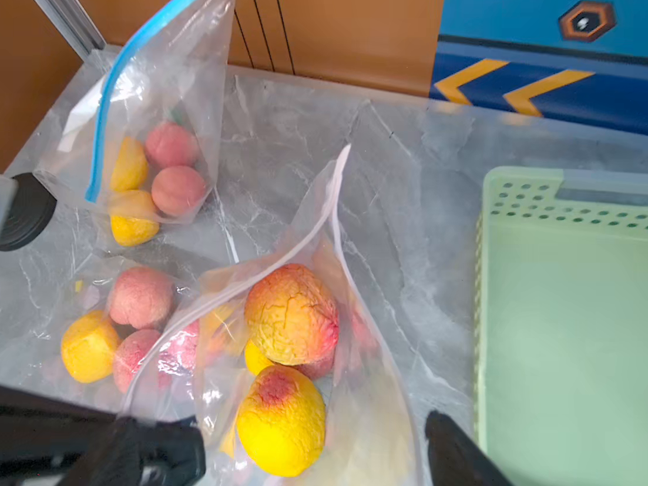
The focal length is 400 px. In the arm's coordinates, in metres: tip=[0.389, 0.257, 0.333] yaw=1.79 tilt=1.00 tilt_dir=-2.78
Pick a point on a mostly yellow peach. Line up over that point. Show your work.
Mostly yellow peach: at (279, 421)
Where the gripper would land: (358, 451)
Offset right in the picture: about -0.044 m
Offset up in the picture: about 0.015 m
Picture right, in the arm's axes = (cos(yaw), sin(yaw)) = (cos(1.79), sin(1.79)) = (-0.217, 0.976)
Picture up, in the arm's axes = (-sin(yaw), cos(yaw)) = (-0.976, -0.217)
Move = offset right * picture right + offset up * picture up = -0.044 * (-0.217, 0.976) + 0.015 * (-0.976, -0.217) = (-0.005, -0.046) m
New position = tip + move = (0.389, 0.257) + (-0.005, -0.046) = (0.384, 0.211) m
Length of the move = sqrt((-0.005)^2 + (-0.046)^2) = 0.046 m
Lined up before the move (within 0.02 m)? 0.046 >= 0.02, so no
